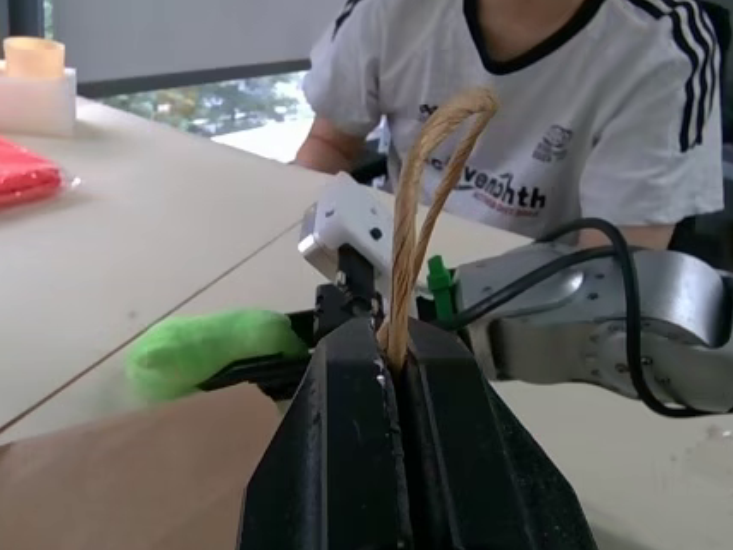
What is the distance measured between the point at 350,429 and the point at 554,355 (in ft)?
0.869

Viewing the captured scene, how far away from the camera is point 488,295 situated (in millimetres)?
321

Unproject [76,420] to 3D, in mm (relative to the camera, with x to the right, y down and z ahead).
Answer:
(-150, 75, 335)

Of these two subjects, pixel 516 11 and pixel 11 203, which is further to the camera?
pixel 516 11

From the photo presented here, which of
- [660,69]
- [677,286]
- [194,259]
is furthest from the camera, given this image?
[660,69]

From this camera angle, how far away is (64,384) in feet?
1.174

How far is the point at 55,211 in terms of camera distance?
0.551 metres

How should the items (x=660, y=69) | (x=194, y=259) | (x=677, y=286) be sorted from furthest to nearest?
(x=660, y=69) → (x=194, y=259) → (x=677, y=286)

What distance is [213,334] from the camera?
0.341m

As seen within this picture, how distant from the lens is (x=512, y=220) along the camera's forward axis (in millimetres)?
818

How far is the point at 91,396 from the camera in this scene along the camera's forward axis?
354 mm

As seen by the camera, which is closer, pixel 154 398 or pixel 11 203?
pixel 154 398

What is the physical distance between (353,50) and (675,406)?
0.672 m

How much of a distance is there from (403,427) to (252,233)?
526 mm

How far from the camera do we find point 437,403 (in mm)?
71

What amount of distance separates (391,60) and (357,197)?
21.15 inches

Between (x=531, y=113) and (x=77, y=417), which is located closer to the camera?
(x=77, y=417)

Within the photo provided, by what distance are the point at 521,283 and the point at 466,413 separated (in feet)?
0.833

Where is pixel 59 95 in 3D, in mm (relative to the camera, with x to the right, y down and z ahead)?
(-316, -185, 673)

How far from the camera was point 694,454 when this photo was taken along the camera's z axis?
42.5 cm

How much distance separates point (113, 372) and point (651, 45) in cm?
62.8

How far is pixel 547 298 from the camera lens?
1.017 feet

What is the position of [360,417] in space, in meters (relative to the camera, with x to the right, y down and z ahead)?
(-0.001, 0.014, 0.068)
